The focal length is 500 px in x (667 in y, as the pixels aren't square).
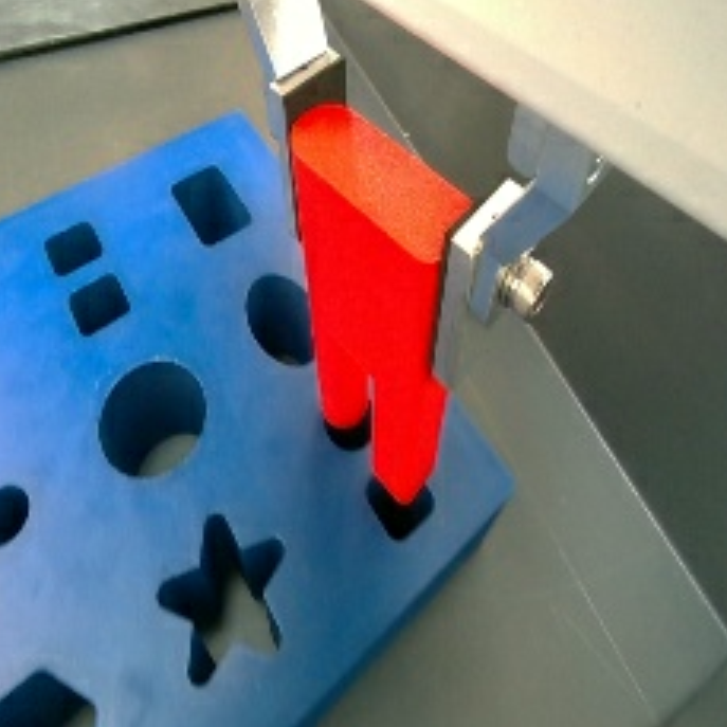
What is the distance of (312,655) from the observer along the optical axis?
0.171 metres

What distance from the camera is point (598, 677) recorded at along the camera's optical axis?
22.3cm

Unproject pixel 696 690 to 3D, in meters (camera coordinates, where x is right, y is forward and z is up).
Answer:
(0.153, 0.225, -0.113)

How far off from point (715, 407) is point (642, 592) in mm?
75

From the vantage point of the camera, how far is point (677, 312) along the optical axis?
0.784 ft

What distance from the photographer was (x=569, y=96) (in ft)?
0.246

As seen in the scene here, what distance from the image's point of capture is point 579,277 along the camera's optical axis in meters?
0.280

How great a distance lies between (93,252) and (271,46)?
0.607 feet

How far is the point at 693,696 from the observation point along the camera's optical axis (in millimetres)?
223

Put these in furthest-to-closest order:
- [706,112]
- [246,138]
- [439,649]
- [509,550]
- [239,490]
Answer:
1. [246,138]
2. [509,550]
3. [439,649]
4. [239,490]
5. [706,112]

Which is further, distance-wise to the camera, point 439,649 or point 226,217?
point 226,217

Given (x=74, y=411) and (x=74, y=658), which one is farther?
(x=74, y=411)

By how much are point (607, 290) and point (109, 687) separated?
0.868 feet

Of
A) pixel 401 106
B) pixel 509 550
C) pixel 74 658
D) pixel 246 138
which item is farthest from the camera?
pixel 401 106

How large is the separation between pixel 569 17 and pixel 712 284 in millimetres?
200

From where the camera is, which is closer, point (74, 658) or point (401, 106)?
point (74, 658)

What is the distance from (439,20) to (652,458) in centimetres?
23.6

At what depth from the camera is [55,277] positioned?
0.763 ft

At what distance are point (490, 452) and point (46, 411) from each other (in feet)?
0.613

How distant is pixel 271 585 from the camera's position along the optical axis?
0.590ft

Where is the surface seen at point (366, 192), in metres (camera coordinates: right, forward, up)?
(0.001, 0.117, 0.030)

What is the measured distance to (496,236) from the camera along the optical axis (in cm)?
10.3

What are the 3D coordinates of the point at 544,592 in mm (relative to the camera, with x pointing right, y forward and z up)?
(88, 238, -83)
